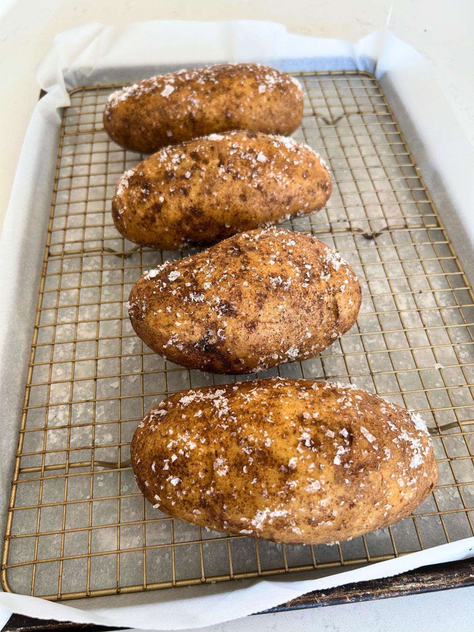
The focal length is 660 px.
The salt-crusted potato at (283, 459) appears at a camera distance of 29.1 cm.
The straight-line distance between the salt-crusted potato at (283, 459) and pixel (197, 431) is 4.2 cm.
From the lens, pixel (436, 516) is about 34.3 cm away.
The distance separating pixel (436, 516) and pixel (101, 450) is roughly 18.2 cm.
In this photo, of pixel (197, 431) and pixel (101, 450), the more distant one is pixel (101, 450).
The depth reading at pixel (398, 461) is 30.0 cm.
